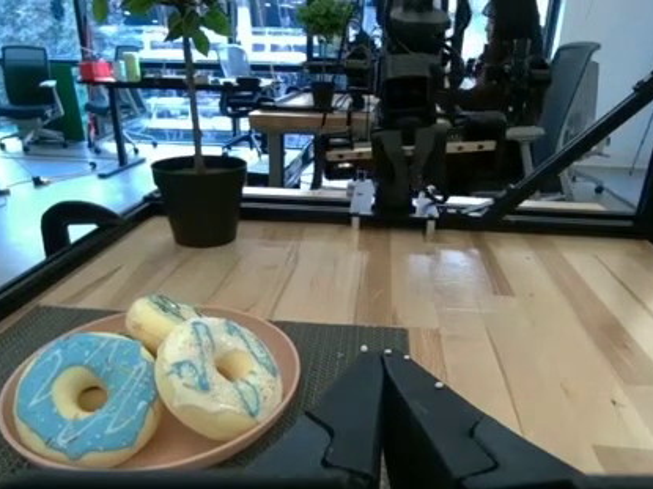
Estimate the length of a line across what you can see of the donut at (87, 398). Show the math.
Actual size: about 7.7 cm
Edge pixels: (16, 400), (156, 400)
Apparent size = 156 - 16 = 140 px
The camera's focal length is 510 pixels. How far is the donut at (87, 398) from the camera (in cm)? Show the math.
Depth = focal length * actual size / apparent size = 510 * 7.7 / 140 = 28.1 cm
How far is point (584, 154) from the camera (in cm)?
67.0
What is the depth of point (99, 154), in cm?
455.7
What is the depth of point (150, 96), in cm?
440.9
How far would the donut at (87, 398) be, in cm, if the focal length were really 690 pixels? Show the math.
Depth = focal length * actual size / apparent size = 690 * 7.7 / 140 = 38.0 cm
